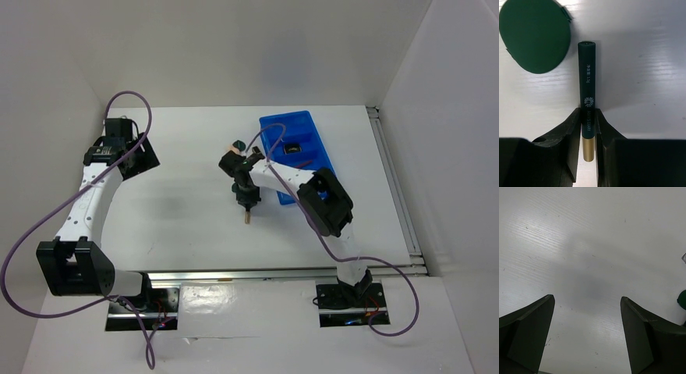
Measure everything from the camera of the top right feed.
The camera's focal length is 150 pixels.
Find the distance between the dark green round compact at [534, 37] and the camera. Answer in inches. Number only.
4.2
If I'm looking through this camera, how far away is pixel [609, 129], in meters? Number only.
0.093
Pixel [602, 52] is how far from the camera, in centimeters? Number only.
11.9
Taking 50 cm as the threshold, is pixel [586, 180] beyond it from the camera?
nope
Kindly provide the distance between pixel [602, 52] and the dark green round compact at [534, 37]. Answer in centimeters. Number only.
5.1
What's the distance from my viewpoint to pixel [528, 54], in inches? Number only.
4.4
